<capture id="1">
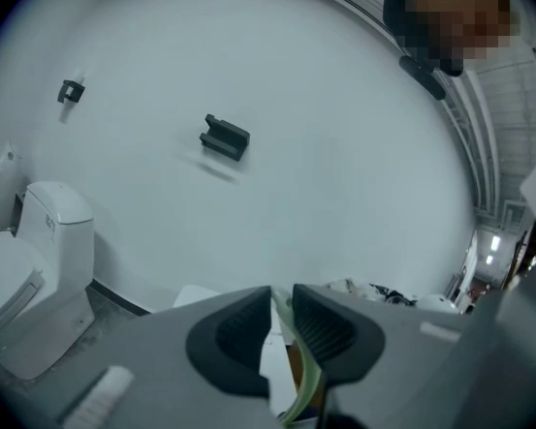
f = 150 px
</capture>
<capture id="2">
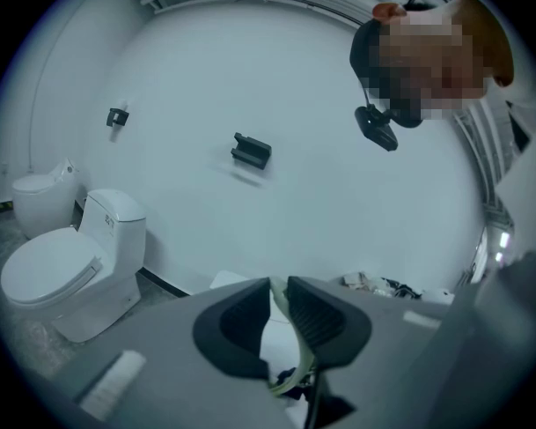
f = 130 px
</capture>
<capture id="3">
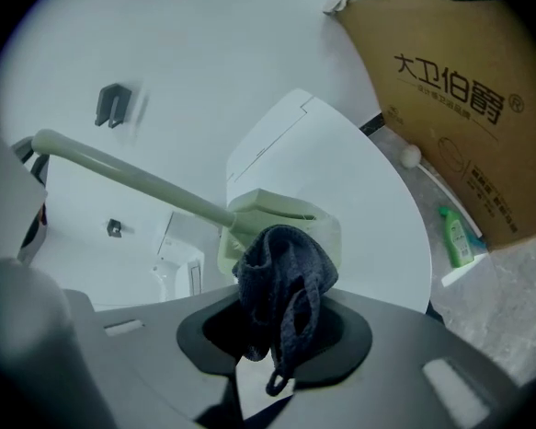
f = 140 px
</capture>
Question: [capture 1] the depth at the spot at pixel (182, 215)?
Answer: The camera is 587 mm from the spot at pixel (182, 215).

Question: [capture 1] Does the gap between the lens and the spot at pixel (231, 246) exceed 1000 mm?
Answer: No.

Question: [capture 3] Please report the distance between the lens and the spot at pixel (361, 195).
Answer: 166 mm from the camera.

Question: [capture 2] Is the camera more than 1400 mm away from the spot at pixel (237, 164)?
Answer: No.

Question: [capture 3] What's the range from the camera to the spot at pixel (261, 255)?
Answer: Estimated at 87 mm.

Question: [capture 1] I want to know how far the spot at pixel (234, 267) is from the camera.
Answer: I'd estimate 657 mm.

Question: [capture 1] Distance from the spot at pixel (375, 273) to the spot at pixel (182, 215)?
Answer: 1175 mm

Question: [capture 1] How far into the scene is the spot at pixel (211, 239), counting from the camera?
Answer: 621 mm or so.

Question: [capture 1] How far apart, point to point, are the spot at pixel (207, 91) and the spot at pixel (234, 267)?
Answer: Around 802 mm, point to point.

